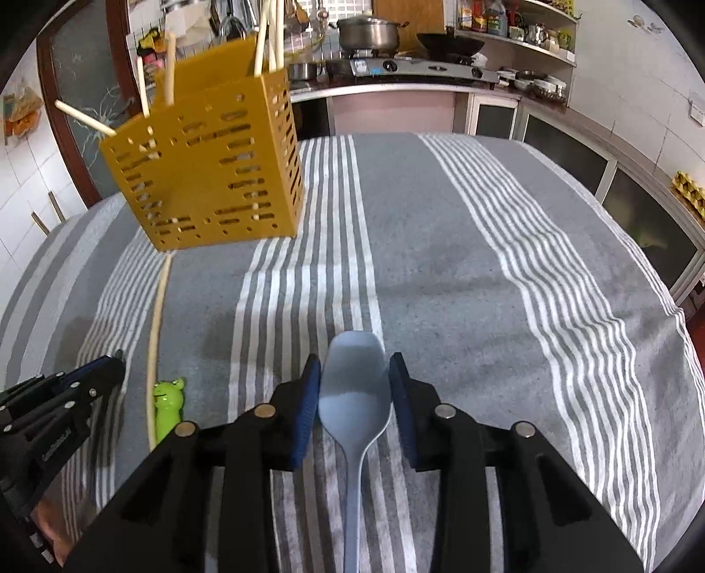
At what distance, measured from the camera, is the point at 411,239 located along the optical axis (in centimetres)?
19.4

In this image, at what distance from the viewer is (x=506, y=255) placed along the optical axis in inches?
6.97

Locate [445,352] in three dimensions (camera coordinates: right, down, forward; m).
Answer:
(0.049, 0.034, 0.136)

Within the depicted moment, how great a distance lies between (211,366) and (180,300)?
6.9 cm

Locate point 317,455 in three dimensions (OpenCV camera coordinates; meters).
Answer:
(-0.017, 0.078, 0.110)

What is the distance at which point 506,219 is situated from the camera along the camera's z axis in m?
0.204

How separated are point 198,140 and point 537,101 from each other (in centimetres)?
139.2

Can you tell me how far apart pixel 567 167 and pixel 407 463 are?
1.314 metres

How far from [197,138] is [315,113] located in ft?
2.767

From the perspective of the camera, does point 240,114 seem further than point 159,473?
Yes

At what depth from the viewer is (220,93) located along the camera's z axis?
11.8 cm

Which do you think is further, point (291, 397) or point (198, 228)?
point (198, 228)

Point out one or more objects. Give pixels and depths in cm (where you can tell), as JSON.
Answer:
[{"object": "pot", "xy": [370, 31]}, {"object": "pale blue spoon", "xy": [354, 383], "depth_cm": 11.4}]

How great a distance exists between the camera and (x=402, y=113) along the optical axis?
34.70 inches

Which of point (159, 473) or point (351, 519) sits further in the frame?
point (351, 519)

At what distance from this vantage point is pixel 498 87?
0.911 m

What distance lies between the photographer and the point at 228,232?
0.206 m

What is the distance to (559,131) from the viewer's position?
75.5 centimetres
